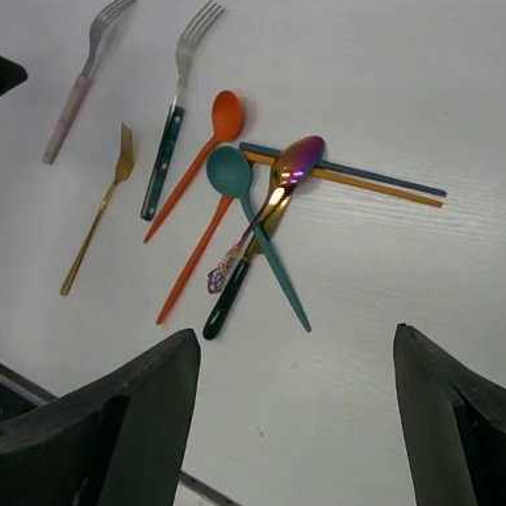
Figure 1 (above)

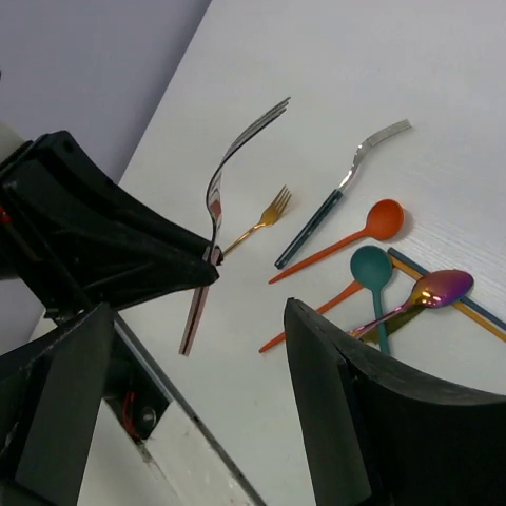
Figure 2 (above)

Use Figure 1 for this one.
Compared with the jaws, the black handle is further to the left in the image.
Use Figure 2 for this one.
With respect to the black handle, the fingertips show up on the left side of the frame.
